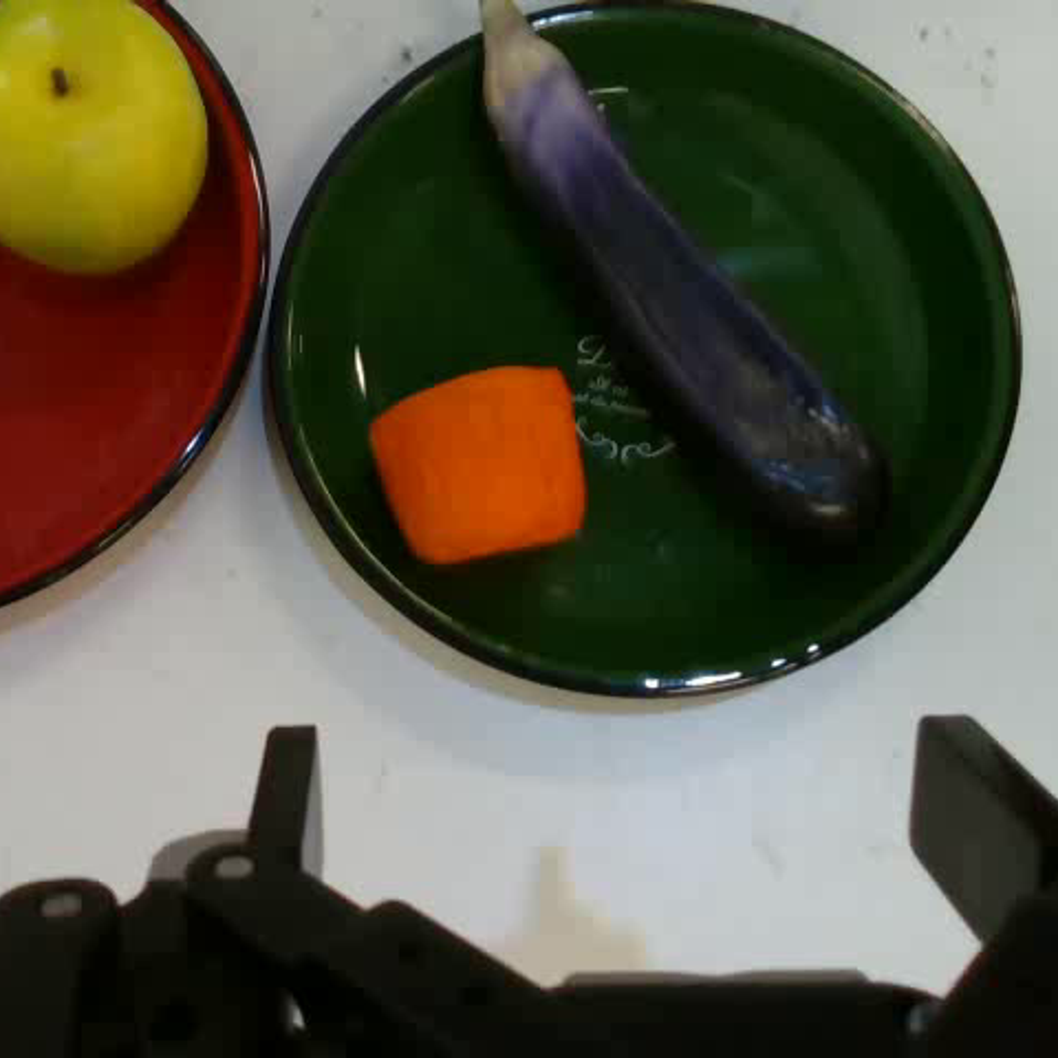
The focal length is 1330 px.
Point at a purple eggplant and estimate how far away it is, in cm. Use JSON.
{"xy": [673, 289], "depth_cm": 40.5}
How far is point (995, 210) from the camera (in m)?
0.445
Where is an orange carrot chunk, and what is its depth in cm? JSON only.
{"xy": [479, 463], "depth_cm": 37.8}
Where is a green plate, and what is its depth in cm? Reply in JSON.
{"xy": [895, 265], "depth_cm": 43.5}
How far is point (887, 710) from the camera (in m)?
0.410
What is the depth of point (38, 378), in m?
0.452
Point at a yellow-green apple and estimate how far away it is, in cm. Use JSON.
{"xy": [71, 131], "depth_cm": 39.7}
